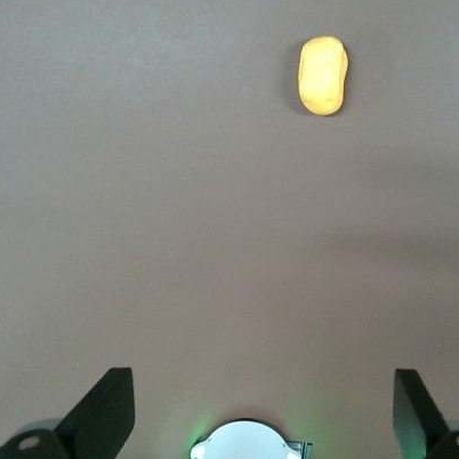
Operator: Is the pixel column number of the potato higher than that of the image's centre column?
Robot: yes
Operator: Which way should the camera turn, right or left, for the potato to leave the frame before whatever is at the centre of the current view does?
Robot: left
